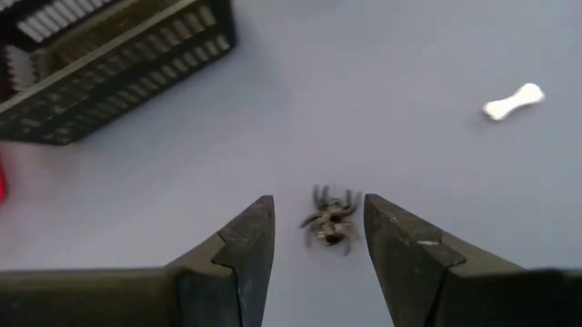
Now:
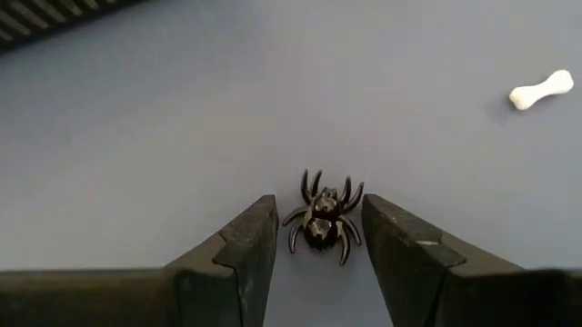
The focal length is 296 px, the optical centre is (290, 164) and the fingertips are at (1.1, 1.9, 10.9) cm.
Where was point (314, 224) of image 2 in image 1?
[324, 226]
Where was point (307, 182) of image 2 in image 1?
[318, 194]
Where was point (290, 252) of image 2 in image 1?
[305, 248]
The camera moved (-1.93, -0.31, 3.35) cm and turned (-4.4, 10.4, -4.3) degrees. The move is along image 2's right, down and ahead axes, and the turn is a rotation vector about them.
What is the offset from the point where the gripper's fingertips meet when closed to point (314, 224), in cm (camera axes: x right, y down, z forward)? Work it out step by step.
Match in image 1: (324, 226)
Lens distortion: small
Corrected for the turn = (324, 226) rotated by (4.4, -10.4, 4.3) degrees = (266, 203)
Disparity in x = 266 - 314 = -48 px
Pixels from centre = 266 - 290 = -24 px
Depth = (focal length * move right - pixels from centre * move ahead) / disparity = (296 * (-1.93) - (-24) * 3.35) / (-48) = (-571.28 - (-80.4)) / (-48) = -490.88 / (-48) = 10.2 cm
Right of the camera = (x - centre x) * depth / focal length = (314 - 290) * 10.2 / 296 = 0.8 cm
Down from the camera = (y - centre y) * depth / focal length = (224 - 164) * 10.2 / 296 = 2.1 cm
From the fingertips = (right, down, depth) - fingertips = (0.8, 2.1, 10.2) - (1.1, 1.9, 10.9) = (-0.3, 0.2, -0.7) cm
Would the fingertips close on that exact spot? yes
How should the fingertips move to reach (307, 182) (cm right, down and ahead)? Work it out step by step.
Match in image 1: (318, 194)
Lens distortion: small
Corrected for the turn = (318, 194) rotated by (4.4, -10.4, 4.3) degrees = (263, 171)
Disparity in x = 263 - 307 = -44 px
Pixels from centre = 263 - 290 = -27 px
Depth = (focal length * move right - pixels from centre * move ahead) / disparity = (296 * (-1.93) - (-27) * 3.35) / (-44) = (-571.28 - (-90.45)) / (-44) = -480.83 / (-44) = 10.9 cm
Right of the camera = (x - centre x) * depth / focal length = (307 - 290) * 10.9 / 296 = 0.6 cm
Down from the camera = (y - centre y) * depth / focal length = (182 - 164) * 10.9 / 296 = 0.7 cm
From the fingertips = (right, down, depth) - fingertips = (0.6, 0.7, 10.9) - (1.1, 1.9, 10.9) = (-0.5, -1.2, 0.0) cm
Would the fingertips close on that exact spot? maybe
